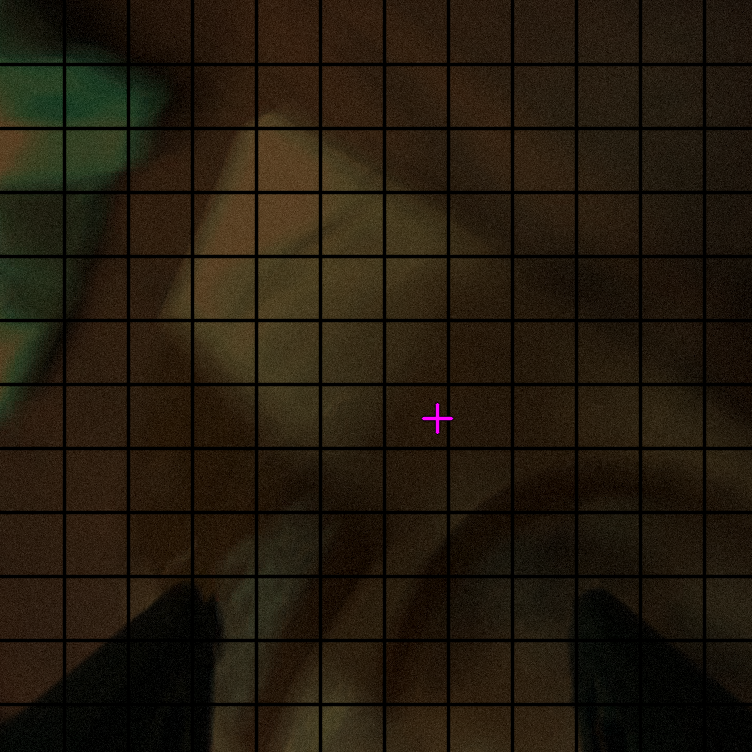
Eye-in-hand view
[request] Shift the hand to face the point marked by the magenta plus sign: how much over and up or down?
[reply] 0.005 m to the right, 0.015 m up
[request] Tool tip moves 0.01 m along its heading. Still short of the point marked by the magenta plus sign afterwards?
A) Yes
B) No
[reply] A
